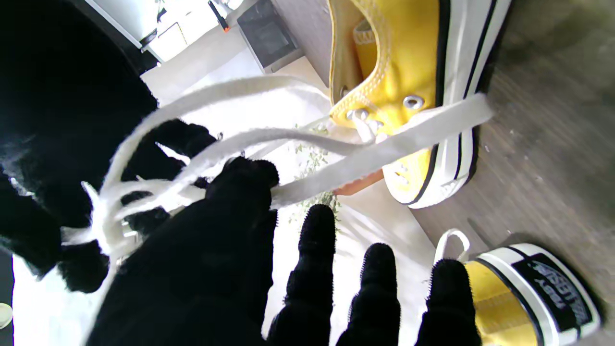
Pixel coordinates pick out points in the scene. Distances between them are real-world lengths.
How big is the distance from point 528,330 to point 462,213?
0.404 feet

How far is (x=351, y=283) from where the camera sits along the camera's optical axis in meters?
0.462

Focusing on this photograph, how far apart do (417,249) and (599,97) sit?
1.295ft

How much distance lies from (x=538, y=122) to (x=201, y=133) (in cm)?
17.9

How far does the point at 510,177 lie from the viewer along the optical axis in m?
0.150

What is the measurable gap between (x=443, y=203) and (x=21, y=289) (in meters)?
1.088

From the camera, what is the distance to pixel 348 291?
45.9 centimetres

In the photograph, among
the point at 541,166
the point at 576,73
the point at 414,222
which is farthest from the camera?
the point at 414,222

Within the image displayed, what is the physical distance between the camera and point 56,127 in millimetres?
123

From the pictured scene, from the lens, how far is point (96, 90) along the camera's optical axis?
0.127m

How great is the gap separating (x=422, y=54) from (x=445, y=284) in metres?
0.089

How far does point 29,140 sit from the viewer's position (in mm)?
120

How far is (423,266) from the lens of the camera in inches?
16.82

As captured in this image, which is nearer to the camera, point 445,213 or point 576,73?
point 576,73

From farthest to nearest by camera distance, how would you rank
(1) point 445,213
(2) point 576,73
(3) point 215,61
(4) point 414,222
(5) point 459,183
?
(3) point 215,61 > (4) point 414,222 > (1) point 445,213 > (5) point 459,183 > (2) point 576,73

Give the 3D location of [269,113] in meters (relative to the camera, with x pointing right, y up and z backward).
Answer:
(-0.069, 0.180, -0.646)

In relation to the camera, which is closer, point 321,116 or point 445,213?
point 445,213

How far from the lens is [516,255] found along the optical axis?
0.158 meters

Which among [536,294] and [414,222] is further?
[414,222]

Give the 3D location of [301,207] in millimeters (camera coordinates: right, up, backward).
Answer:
(7, -44, -549)

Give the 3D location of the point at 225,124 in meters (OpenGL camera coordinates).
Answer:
(-0.190, 0.162, -0.685)

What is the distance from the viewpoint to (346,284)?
0.465 m
